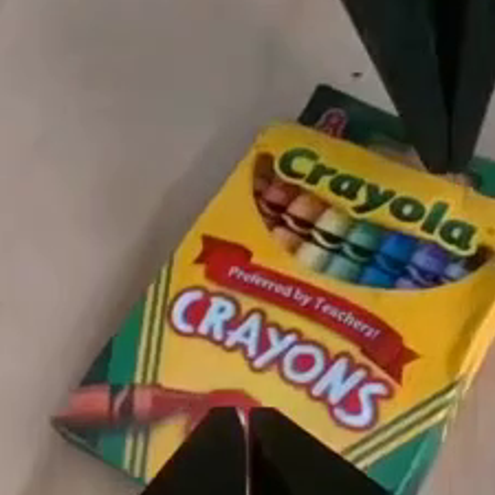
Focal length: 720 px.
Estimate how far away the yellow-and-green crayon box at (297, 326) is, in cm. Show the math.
Real span ≈ 6.8 cm
Opposite edges: (169, 260), (454, 408)
Apparent span = √((454 − 169)² + (408 − 260)²) = 321 px
Distance from the camera = focal length × real span / apparent span = 720 × 6.8 / 321 = 15.3 cm
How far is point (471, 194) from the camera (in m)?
0.16
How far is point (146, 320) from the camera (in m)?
0.16
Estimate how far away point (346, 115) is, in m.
0.18
